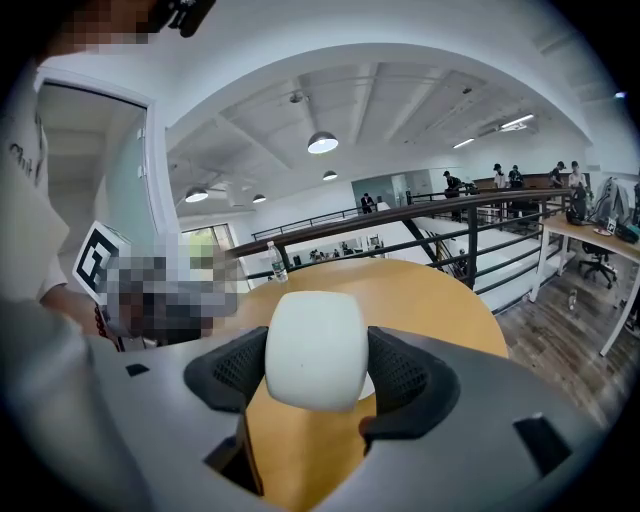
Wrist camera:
Give the depth of the point at (215,195) relative to the camera. Answer in a sentence. It's about 351.2 cm away.
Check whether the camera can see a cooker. No.
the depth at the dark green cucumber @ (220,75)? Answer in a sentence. I don't see any dark green cucumber in this image.
Compare the point at (241,254) with the point at (449,285): which one is closer to the camera? Tell me briefly. The point at (449,285), by the look of it.
